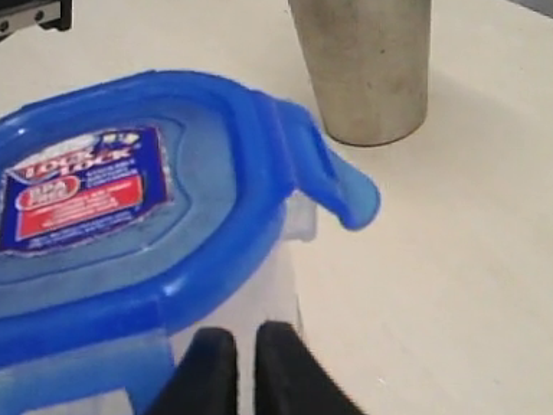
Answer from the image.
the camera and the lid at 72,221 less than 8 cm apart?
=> nope
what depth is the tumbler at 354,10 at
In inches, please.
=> 14.0
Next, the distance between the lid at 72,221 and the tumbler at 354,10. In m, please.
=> 0.253
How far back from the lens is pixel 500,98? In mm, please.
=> 431
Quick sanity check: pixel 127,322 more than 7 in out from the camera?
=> nope
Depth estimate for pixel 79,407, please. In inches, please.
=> 4.5
